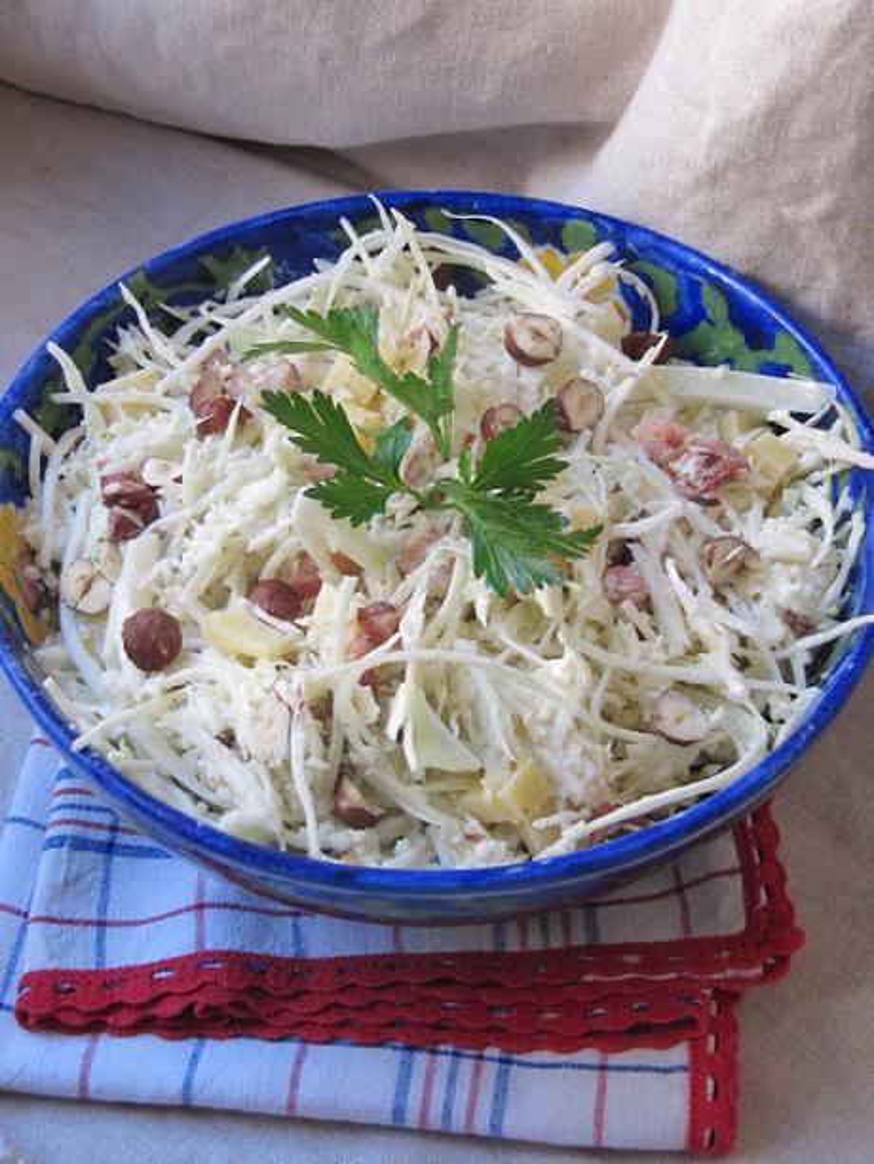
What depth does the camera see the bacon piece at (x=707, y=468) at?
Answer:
56.5 cm
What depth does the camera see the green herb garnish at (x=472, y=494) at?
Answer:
53.8 cm
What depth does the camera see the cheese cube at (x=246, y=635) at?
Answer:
53.8 cm
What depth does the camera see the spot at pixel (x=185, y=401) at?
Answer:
60.0 cm
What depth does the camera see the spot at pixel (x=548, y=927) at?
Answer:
56.1 cm
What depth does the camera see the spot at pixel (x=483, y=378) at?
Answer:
57.8 cm
